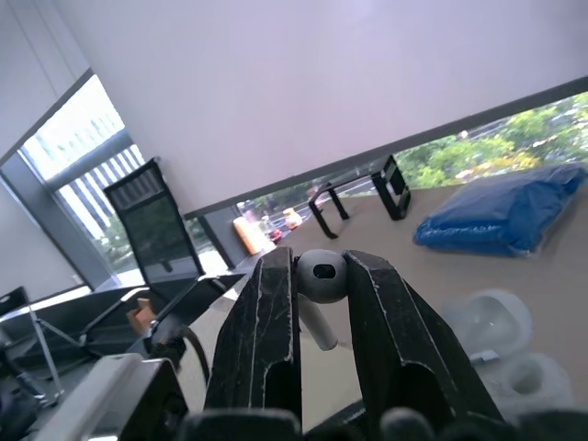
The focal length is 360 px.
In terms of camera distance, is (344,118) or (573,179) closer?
(573,179)

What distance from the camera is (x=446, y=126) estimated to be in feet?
2.621

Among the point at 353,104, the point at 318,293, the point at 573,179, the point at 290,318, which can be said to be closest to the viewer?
the point at 290,318

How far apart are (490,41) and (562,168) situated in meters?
0.370

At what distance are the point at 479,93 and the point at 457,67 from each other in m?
0.068

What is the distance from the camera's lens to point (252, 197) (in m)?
1.271

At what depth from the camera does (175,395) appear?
130 mm

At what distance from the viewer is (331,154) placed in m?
0.999

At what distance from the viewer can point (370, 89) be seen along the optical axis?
0.850 metres

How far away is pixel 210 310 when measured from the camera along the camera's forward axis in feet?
2.171

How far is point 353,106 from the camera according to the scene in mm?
893

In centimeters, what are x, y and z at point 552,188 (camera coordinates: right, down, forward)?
(29.7, -3.8, 41.1)

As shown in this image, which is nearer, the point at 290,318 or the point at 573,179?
the point at 290,318

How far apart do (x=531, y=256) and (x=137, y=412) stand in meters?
0.414

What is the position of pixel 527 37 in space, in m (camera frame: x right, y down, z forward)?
(0.415, -0.332, 0.636)

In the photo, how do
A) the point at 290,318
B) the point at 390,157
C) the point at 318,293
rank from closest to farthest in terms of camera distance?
the point at 290,318, the point at 318,293, the point at 390,157

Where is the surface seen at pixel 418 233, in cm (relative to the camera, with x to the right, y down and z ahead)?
(16.6, 1.6, 48.7)

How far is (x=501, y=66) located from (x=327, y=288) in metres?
0.771

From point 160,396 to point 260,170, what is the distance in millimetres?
1086

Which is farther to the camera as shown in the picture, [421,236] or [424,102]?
[424,102]

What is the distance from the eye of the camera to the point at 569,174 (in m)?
0.418

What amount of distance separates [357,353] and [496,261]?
0.393 metres

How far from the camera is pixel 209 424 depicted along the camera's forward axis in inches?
1.88
